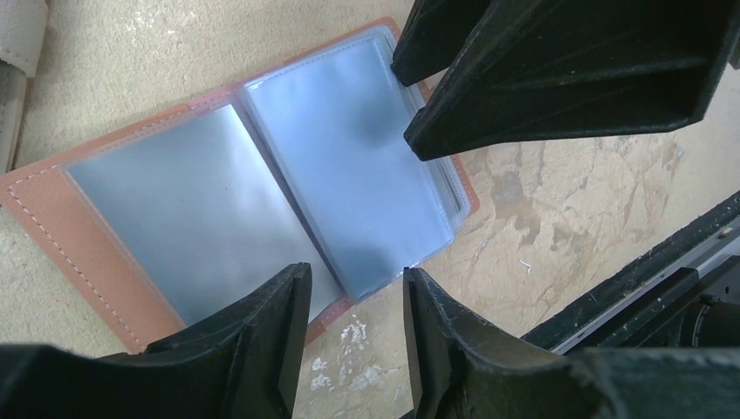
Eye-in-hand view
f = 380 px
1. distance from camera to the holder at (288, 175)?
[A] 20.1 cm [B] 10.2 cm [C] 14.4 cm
C
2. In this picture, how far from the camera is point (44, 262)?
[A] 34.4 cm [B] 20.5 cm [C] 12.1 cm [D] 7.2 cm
C
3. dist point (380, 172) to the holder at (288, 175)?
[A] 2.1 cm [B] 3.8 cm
B
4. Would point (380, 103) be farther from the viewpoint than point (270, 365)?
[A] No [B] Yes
B
